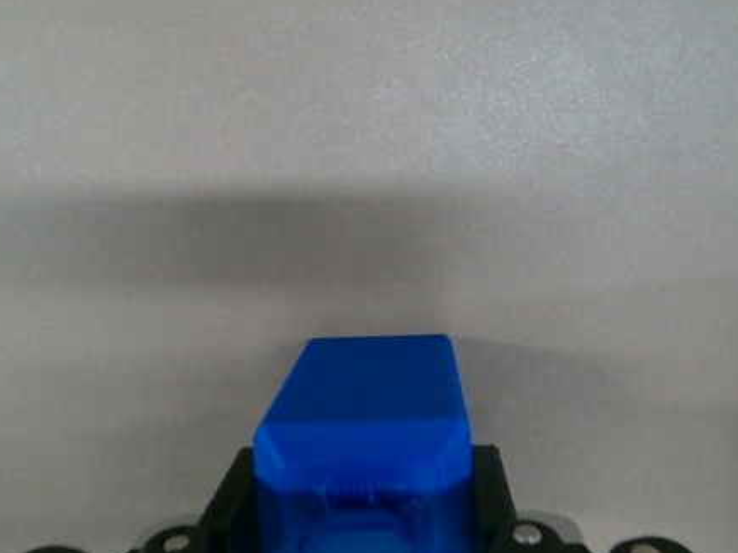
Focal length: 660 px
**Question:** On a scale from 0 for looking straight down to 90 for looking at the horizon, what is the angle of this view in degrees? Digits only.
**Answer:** 10

